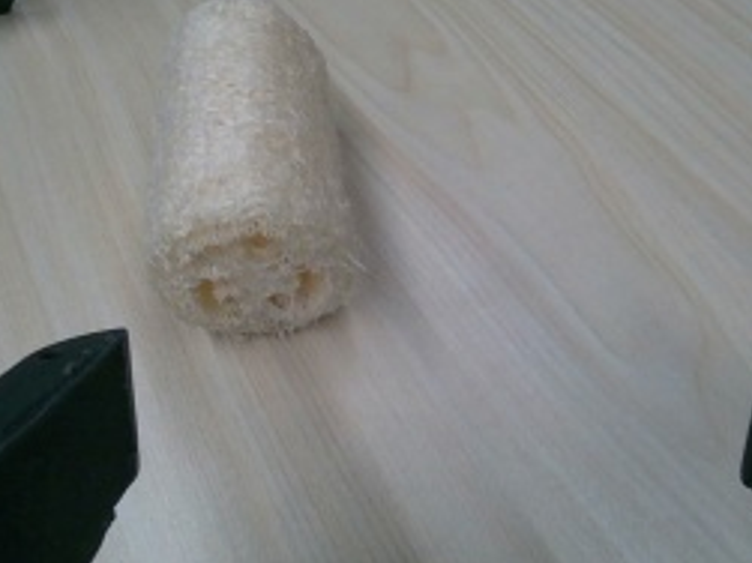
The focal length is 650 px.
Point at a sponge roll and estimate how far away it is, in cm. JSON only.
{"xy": [250, 172], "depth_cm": 13.7}
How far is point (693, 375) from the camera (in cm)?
16.1
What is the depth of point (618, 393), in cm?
16.0
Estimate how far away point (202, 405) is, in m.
0.163
